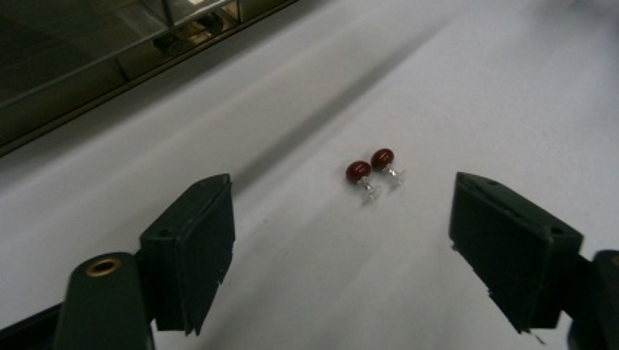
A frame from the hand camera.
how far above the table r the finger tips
2.5 cm
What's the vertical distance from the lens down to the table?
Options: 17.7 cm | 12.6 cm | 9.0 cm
12.6 cm
